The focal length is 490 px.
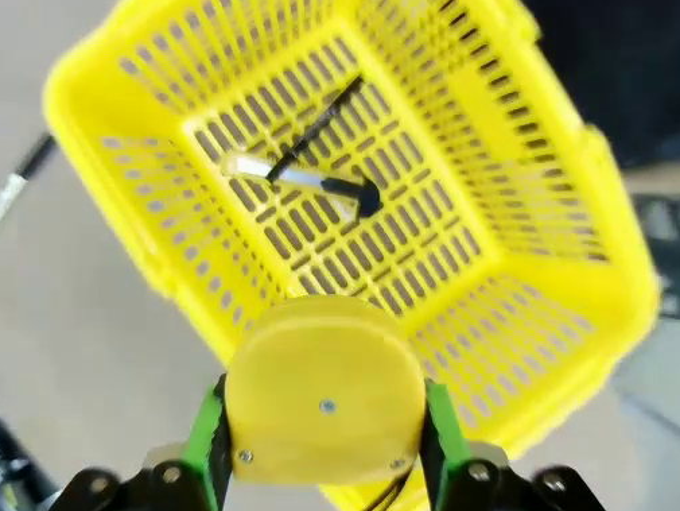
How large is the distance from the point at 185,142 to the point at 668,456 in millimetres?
2347

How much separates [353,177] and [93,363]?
31.2 cm

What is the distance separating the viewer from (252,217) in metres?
0.43

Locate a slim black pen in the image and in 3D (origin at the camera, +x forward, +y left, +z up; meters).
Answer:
(299, 147), at (0.414, 0.035, 0.093)

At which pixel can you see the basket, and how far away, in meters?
[212, 49], 0.320 meters

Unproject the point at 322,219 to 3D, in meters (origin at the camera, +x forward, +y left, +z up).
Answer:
(0.441, 0.016, 0.033)

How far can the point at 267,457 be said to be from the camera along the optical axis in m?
0.12

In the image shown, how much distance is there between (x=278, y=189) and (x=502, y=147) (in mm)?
199

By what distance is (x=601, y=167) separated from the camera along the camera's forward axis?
0.899ft

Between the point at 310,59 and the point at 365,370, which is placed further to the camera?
the point at 310,59

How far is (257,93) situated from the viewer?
0.42 m

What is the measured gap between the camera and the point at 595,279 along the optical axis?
13.00 inches

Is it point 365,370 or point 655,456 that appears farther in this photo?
point 655,456

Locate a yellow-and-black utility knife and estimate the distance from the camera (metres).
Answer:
(299, 177), 0.420 metres

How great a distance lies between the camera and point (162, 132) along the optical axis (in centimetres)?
37.6

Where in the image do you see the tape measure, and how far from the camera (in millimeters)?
(325,403), 121 millimeters

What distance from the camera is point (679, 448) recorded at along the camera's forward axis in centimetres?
175.0

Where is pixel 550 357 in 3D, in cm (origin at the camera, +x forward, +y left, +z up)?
(32.5, -15.1, -7.3)

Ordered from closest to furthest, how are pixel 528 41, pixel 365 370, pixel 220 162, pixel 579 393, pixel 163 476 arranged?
pixel 163 476, pixel 365 370, pixel 528 41, pixel 579 393, pixel 220 162

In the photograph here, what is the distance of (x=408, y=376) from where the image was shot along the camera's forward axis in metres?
0.12

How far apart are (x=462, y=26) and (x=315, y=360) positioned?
26.0cm
